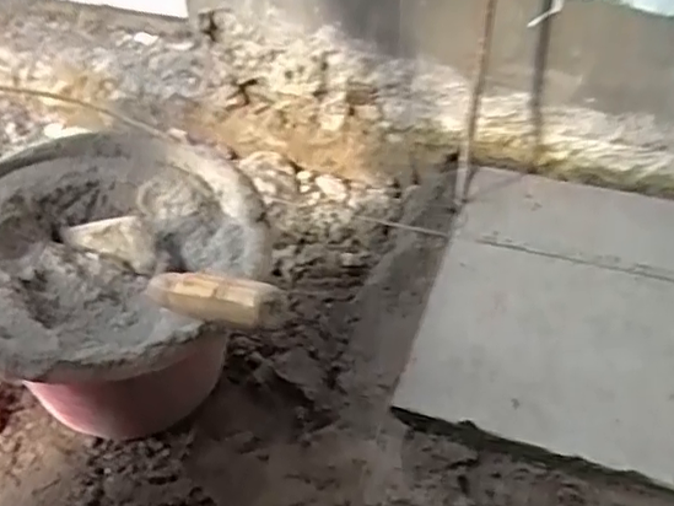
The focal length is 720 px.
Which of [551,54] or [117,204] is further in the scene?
[551,54]

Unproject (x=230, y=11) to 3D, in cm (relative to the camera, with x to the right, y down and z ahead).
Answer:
(-13.2, -29.8, 88.2)

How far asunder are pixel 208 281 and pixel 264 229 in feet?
0.365

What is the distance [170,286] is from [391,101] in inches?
19.92

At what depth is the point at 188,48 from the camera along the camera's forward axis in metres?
1.043

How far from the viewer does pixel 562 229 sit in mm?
845

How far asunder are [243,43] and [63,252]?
1.455ft

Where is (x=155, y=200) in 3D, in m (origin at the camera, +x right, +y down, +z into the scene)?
(-0.172, -0.050, 0.673)

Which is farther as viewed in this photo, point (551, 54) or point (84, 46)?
point (84, 46)

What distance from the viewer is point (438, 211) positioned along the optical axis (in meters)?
0.878

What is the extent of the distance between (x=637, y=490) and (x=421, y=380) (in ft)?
0.636

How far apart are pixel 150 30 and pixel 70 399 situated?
25.98 inches

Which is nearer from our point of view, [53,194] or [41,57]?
[53,194]

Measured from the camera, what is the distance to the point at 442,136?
0.953 meters

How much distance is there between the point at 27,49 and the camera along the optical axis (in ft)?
3.559

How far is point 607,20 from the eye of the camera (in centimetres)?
80.9

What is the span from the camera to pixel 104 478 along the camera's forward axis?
2.109ft

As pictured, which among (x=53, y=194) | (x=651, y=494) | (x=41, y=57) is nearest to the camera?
(x=651, y=494)

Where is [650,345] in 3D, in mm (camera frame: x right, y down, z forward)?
(296, 88, 700)

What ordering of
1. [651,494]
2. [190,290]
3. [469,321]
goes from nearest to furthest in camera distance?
[190,290] < [651,494] < [469,321]

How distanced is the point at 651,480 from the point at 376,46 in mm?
579

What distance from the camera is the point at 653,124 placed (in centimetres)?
86.4

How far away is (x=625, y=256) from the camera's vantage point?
80.1 centimetres
